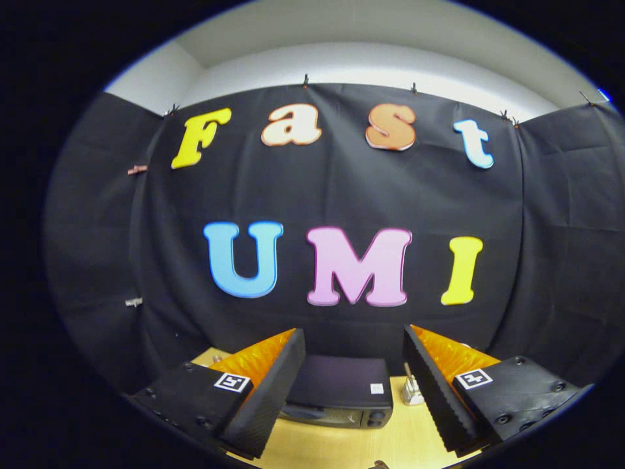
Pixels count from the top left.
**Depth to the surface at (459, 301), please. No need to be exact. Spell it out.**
sixty-three centimetres

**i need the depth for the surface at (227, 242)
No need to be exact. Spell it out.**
seventy-five centimetres

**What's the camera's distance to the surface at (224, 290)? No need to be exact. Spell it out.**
seventy-seven centimetres

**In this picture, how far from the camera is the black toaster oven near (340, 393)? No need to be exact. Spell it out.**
thirty-eight centimetres

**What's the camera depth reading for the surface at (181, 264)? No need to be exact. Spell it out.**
seventy-nine centimetres

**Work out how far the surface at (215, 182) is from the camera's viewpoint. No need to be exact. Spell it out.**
seventy-five centimetres

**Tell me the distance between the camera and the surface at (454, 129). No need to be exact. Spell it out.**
sixty centimetres

